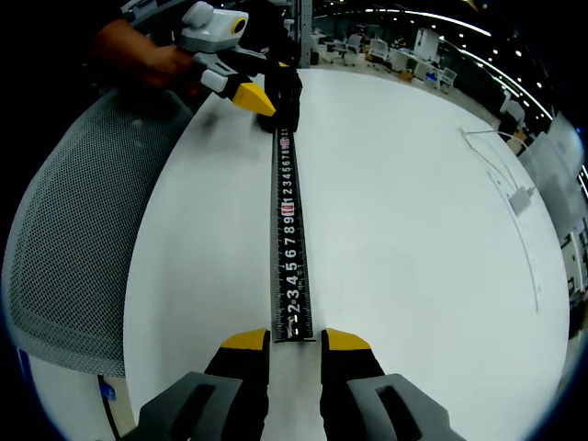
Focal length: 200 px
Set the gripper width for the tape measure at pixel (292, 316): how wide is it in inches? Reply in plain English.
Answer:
I'd estimate 1.0 in.
